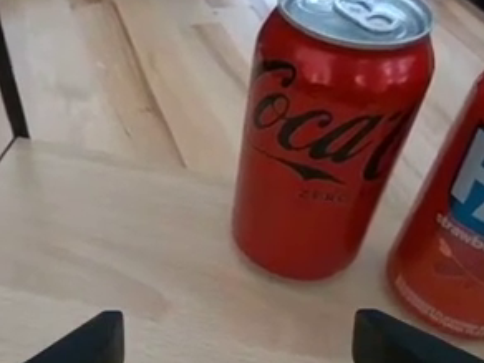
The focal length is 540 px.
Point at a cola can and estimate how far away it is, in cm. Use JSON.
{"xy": [332, 126], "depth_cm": 18.9}
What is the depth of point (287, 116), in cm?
19.4
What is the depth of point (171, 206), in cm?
29.0
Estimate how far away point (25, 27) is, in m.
0.501
